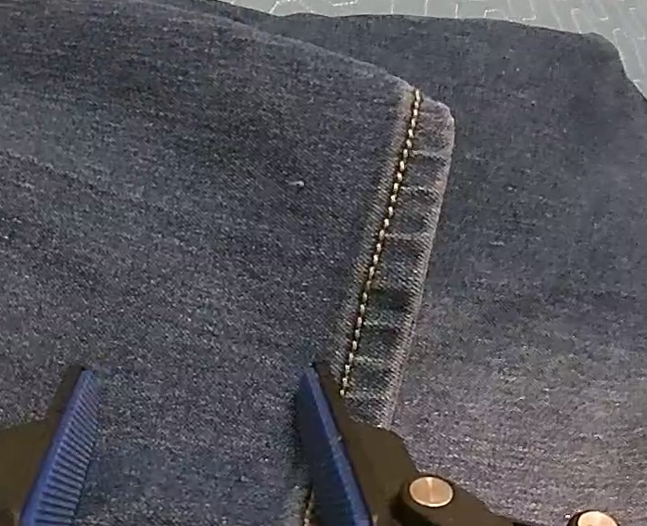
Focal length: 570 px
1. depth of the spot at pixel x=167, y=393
Approximately 11.2 cm
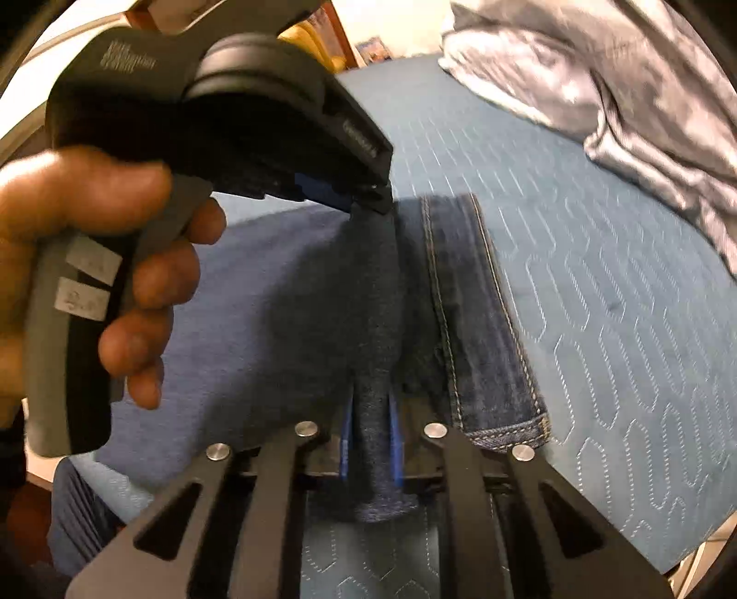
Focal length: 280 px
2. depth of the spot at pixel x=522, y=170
Approximately 24.5 cm
